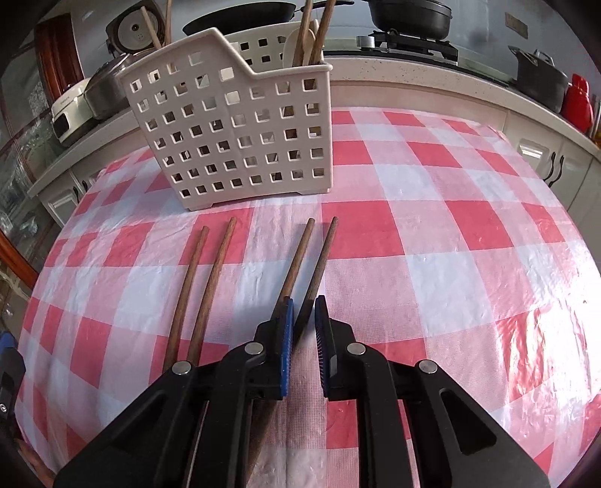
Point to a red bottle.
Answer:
(578, 99)

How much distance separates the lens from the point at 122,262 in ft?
0.58

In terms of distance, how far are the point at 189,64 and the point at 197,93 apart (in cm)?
2.3

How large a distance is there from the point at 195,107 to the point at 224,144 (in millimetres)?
38

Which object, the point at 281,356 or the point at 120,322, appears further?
the point at 120,322

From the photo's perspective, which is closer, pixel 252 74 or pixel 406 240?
pixel 252 74

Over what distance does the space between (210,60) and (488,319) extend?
0.793ft

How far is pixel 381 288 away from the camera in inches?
5.37

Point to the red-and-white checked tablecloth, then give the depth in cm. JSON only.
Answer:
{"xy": [431, 232], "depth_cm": 15.8}

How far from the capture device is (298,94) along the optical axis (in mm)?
126

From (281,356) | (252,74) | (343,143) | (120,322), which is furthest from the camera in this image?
(343,143)

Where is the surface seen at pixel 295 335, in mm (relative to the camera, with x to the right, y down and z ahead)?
(-3, 49, 124)

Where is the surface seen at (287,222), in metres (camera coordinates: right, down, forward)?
(-0.011, -0.020, 0.180)

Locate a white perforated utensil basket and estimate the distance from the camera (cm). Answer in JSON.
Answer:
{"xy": [232, 124], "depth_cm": 14.1}

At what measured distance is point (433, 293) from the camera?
0.423ft

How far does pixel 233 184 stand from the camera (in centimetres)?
18.6

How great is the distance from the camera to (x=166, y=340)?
0.13 metres

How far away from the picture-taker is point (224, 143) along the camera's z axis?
0.508ft

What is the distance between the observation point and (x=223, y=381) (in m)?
0.06

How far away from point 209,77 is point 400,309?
0.19 metres
